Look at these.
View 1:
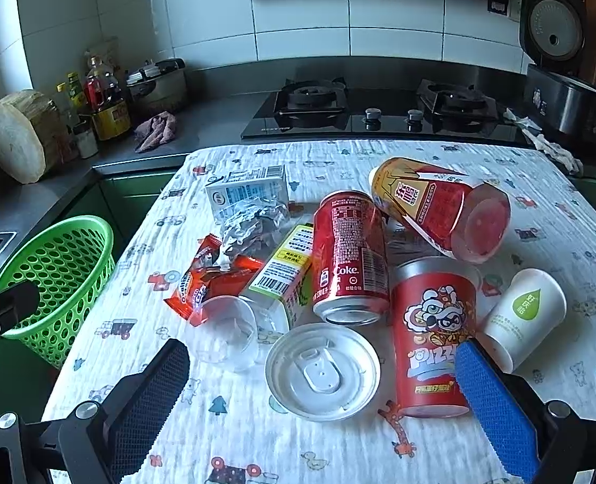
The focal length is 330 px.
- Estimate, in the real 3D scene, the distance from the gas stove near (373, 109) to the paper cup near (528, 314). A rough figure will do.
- roughly 654 mm
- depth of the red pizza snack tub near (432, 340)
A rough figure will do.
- roughly 211 mm
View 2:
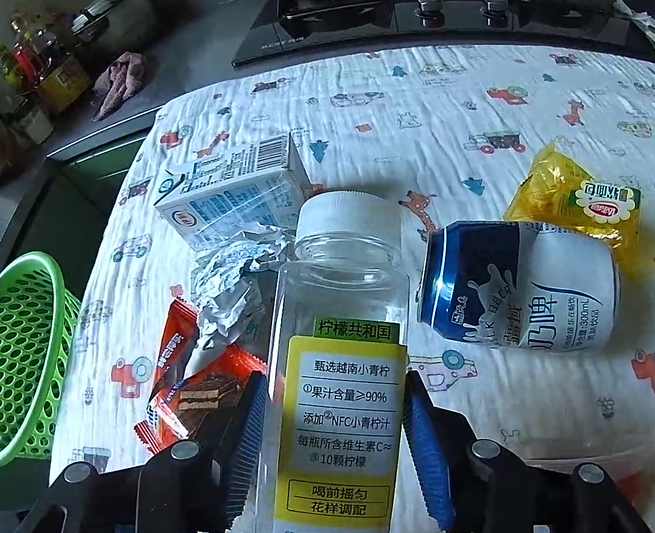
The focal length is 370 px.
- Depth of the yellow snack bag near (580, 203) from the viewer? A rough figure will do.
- roughly 190 mm
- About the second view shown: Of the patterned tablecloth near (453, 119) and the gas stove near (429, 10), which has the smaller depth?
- the patterned tablecloth
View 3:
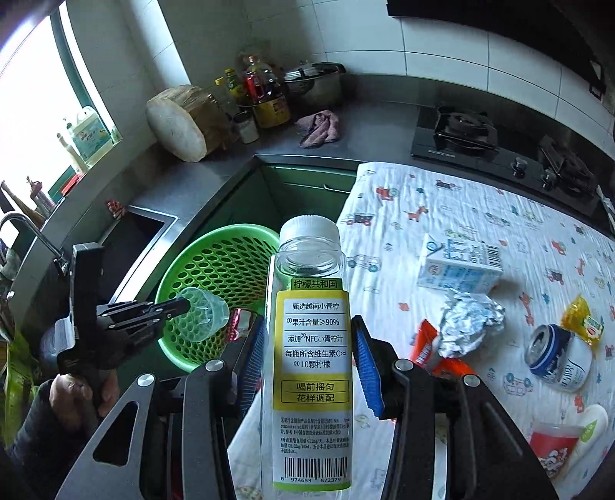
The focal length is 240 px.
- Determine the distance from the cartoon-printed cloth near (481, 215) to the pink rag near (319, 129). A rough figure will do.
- roughly 481 mm
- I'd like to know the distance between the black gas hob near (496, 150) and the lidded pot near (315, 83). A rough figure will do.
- roughly 615 mm
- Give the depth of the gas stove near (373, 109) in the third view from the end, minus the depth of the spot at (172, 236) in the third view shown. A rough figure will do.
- 245 mm
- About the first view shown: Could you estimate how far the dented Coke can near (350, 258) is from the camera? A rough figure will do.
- roughly 253 mm
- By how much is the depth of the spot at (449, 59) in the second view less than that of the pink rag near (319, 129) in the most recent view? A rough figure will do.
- 231 mm
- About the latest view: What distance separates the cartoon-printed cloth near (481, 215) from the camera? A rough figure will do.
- roughly 329 mm
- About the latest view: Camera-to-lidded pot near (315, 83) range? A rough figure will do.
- roughly 643 mm
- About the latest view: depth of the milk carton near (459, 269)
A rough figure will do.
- roughly 233 mm
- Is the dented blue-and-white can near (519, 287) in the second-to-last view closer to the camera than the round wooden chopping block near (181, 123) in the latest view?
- yes
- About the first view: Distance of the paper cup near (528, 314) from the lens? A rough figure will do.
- roughly 215 mm
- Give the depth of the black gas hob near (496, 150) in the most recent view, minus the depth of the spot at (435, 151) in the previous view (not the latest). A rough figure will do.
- 154 mm
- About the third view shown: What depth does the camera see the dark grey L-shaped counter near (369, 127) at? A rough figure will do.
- roughly 612 mm
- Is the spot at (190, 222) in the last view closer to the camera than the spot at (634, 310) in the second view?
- no
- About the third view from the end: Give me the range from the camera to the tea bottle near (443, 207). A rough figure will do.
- roughly 228 mm
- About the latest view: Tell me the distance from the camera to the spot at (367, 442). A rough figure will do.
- roughly 194 mm
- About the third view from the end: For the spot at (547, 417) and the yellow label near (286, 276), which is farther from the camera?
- the yellow label near (286, 276)
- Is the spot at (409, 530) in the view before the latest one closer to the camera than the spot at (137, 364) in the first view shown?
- yes
